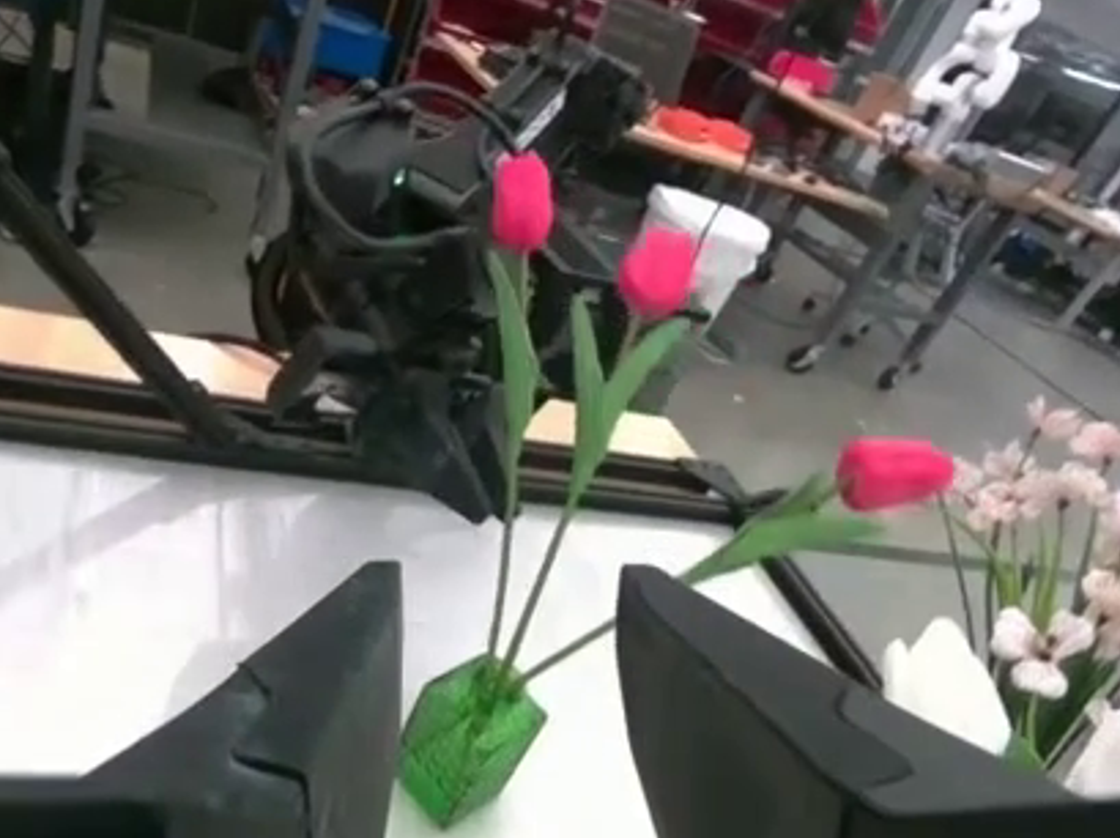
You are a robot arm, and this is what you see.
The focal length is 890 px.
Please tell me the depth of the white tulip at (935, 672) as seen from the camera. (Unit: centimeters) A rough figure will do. Maybe 24 cm.
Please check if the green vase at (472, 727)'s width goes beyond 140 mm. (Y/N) N
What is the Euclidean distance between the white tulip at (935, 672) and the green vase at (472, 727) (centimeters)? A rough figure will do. Around 27 cm.
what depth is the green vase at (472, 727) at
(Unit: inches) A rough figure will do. Somewhere near 18 in.
